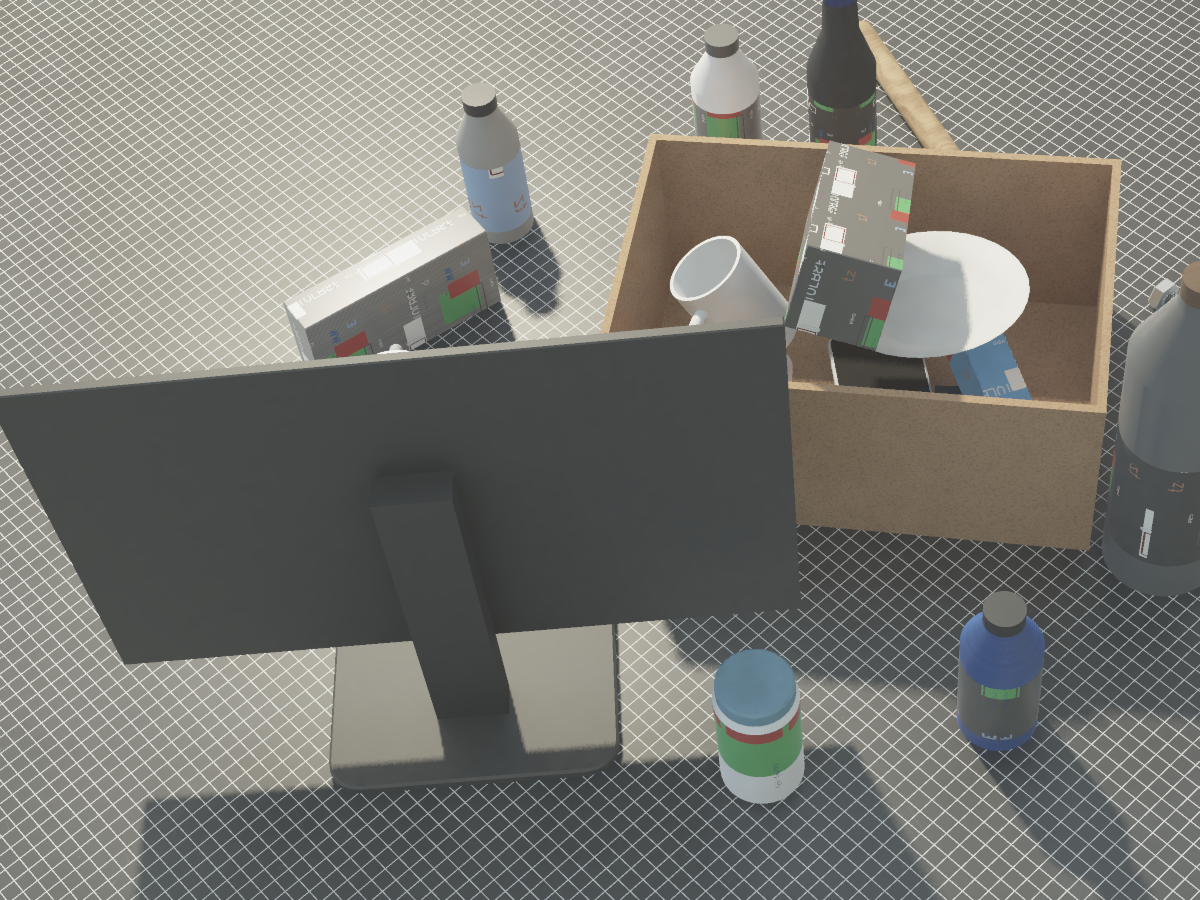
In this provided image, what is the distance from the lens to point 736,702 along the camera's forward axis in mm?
1469

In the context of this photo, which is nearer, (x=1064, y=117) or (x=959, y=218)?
(x=959, y=218)

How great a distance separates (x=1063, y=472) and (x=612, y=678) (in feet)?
1.225

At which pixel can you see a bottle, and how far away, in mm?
(1000, 674), 1485 mm

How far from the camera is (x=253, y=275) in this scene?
1.947 m

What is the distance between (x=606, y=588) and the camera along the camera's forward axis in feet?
5.040

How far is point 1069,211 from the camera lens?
1.732 m

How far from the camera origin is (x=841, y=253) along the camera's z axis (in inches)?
60.49

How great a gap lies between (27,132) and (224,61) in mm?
206

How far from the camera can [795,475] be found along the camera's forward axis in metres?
1.659

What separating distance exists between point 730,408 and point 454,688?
0.348 metres

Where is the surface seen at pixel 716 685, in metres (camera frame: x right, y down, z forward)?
(0.081, 0.163, 1.479)

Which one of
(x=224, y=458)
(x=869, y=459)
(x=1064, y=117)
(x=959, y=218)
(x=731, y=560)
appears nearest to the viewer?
(x=224, y=458)

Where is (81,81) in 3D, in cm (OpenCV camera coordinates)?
(-52.1, -37.0, 214.3)

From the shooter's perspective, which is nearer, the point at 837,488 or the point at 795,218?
the point at 837,488

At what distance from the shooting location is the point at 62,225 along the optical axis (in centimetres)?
201.5

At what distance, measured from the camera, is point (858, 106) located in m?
1.836

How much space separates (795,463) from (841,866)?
1.031 feet
